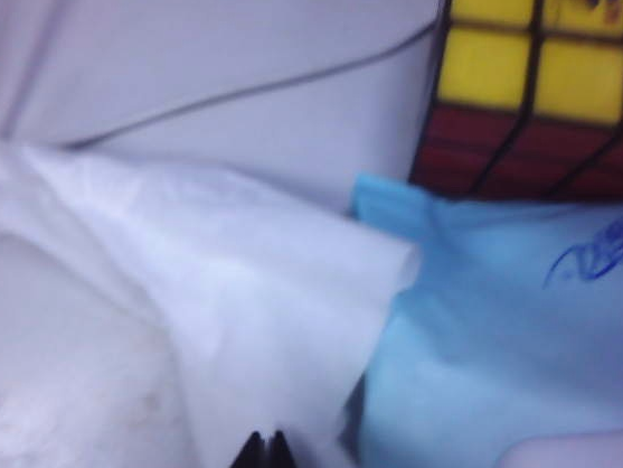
Q1. Tell me whether the point at (264,21) is closer to the camera than the point at (262,443). Write 1 for yes and 0 for no.
A1. 0

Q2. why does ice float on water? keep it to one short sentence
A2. ice floats because it's less dense than liquid water.

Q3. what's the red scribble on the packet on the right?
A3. the scribble is actually dark blue, not red.

Q4. which is deeper the puzzle cube near (554,76) or the point at (161,136)
A4. The point at (161,136).

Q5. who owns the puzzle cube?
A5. i can't tell from the photo who owns it.

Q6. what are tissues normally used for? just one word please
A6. wiping

